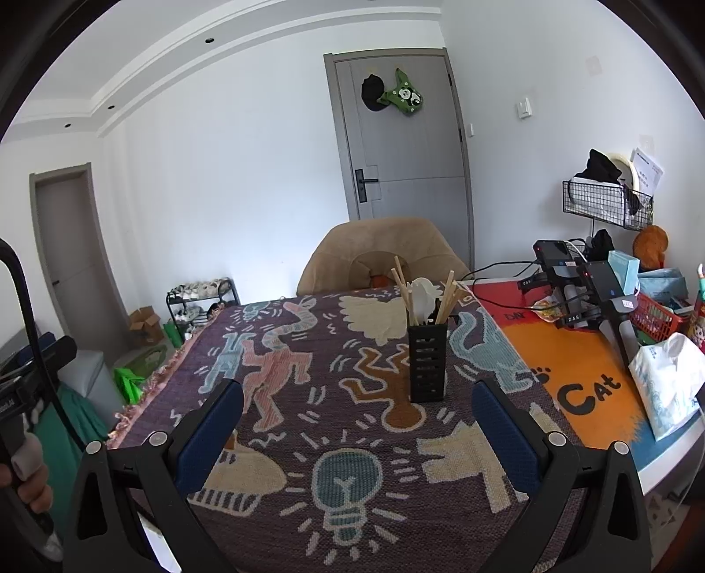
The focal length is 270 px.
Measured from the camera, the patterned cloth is 345mm away.
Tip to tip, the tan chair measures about 477mm.
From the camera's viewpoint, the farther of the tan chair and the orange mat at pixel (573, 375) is the tan chair.
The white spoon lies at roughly 343mm from the camera.
